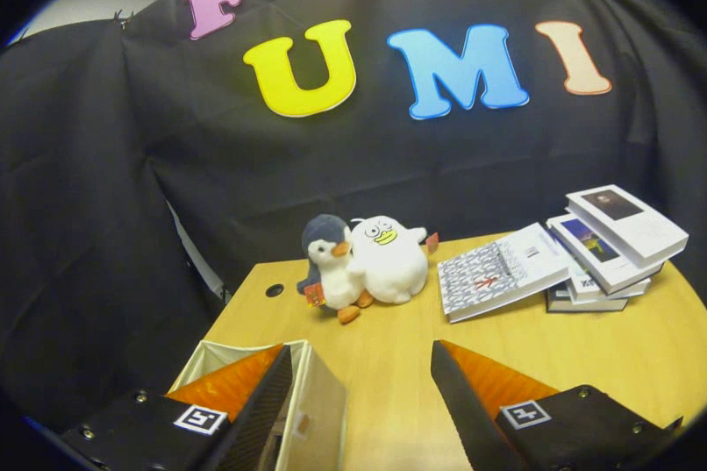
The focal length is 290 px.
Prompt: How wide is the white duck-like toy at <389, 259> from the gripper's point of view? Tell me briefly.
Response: Around 0.16 meters, I'd say.

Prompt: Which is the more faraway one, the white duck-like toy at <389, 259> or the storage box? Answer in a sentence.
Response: The white duck-like toy, it's more distant.

